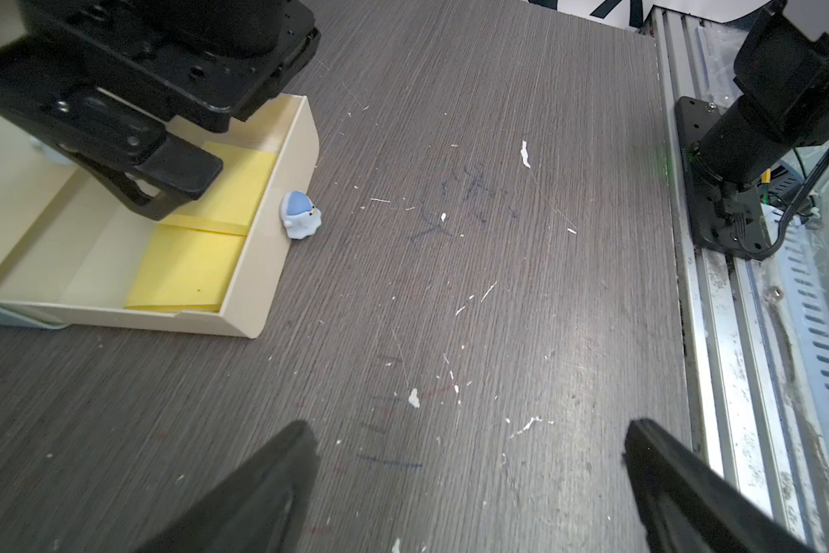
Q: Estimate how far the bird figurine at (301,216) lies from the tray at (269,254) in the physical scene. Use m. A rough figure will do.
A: Just about 0.03 meters.
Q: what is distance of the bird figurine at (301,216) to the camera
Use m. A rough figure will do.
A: I'd say 0.24 meters.
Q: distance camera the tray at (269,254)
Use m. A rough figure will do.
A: I'd say 0.22 meters.
